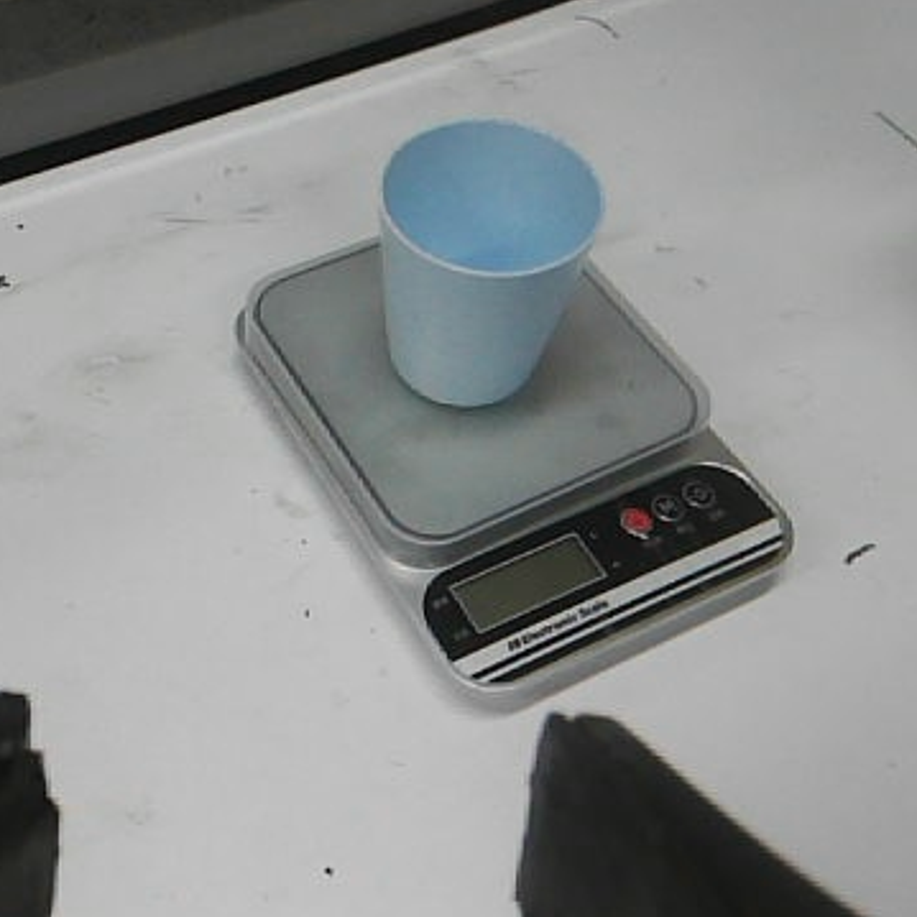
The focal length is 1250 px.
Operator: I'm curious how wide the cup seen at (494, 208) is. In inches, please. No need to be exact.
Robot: That'd be about 3 inches.
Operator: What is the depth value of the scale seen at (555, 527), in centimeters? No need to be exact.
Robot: That's 46 centimeters.
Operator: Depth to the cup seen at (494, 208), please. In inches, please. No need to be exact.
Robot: I'd estimate 18 inches.
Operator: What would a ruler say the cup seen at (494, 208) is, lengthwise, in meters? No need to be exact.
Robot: My estimate is 0.10 meters.
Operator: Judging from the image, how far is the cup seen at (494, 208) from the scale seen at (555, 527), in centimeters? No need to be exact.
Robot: The distance is about 12 centimeters.
